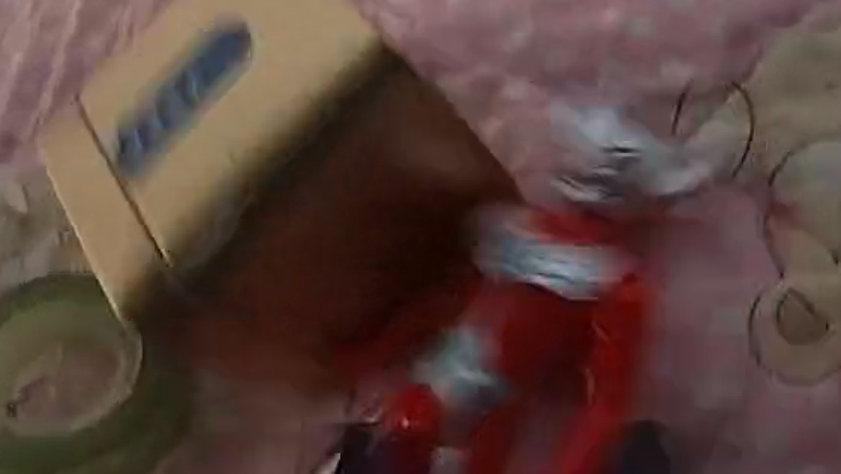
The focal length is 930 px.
### the box at (264, 182), width
Tell me briefly.
Close to 4.9 cm.

### Quick one: depth of the box at (264, 182)? Tell me briefly.
Somewhere near 11.6 cm.

